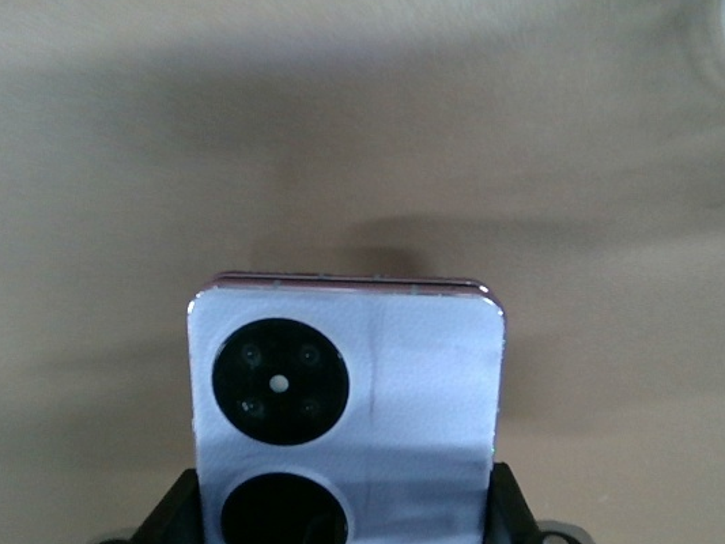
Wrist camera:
what is distance of the phone located at (346, 435) to the camera
In millimeters, please.
Answer: 120 mm
Camera distance of the spot at (493, 422) (millimeters)?
Answer: 118 mm
Tell which is farther away: the spot at (301, 46) or the spot at (108, 452).
Answer: the spot at (108, 452)
What's the distance to the spot at (323, 446) from the camera position (millimeters)?
Answer: 120 mm
distance from camera to the spot at (676, 166) (millimeters)?
Answer: 154 mm
Estimate the distance from the camera to the spot at (331, 72). In millimeters, please.
Answer: 150 mm
